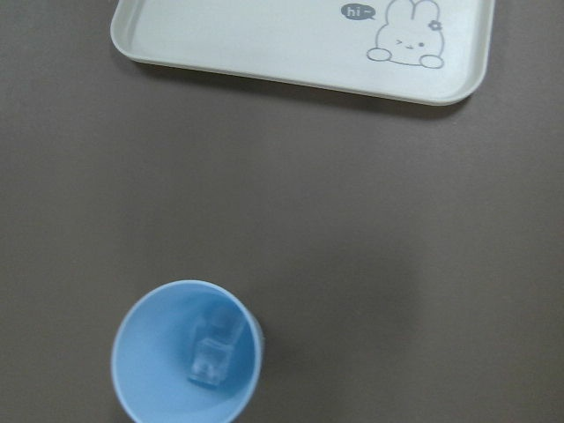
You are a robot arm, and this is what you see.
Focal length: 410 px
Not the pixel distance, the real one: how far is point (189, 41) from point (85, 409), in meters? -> Approx. 0.295m
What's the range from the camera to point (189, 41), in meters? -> Approx. 0.347m
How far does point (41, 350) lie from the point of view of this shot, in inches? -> Approx. 11.7in
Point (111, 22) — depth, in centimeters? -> Approx. 34.7cm
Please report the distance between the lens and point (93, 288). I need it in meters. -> Approx. 0.304m
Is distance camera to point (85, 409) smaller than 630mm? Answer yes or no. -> Yes
